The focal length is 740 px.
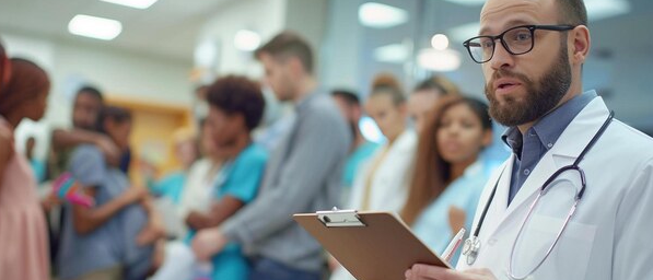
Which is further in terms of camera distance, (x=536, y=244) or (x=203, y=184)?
(x=203, y=184)

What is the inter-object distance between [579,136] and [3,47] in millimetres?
2012

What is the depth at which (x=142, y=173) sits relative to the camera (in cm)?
481

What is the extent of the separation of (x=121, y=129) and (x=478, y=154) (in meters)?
2.14

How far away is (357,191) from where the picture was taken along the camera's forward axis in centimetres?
326

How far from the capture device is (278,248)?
9.90 ft

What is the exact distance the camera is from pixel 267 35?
224 inches

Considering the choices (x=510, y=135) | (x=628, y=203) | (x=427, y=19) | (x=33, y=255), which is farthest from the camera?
(x=427, y=19)

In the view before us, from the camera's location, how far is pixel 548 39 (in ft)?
4.49

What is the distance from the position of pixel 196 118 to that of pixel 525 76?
4309mm

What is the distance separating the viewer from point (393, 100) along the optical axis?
143 inches

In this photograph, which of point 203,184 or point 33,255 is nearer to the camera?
point 33,255

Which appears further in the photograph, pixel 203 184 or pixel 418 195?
pixel 203 184

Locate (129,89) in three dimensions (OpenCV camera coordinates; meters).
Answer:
(-1.20, -0.31, 4.49)

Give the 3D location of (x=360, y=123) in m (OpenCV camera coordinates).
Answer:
(0.21, -0.10, 4.48)

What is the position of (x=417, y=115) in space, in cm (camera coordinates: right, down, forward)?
(41, -11, 335)

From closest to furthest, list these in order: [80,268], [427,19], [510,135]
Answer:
[510,135]
[80,268]
[427,19]

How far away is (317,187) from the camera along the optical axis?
3088 millimetres

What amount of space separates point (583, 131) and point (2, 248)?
68.8 inches

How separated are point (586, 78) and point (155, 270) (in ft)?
7.68

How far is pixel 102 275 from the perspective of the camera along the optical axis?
3.47 metres

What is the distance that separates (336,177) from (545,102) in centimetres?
185

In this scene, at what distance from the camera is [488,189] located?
62.2 inches
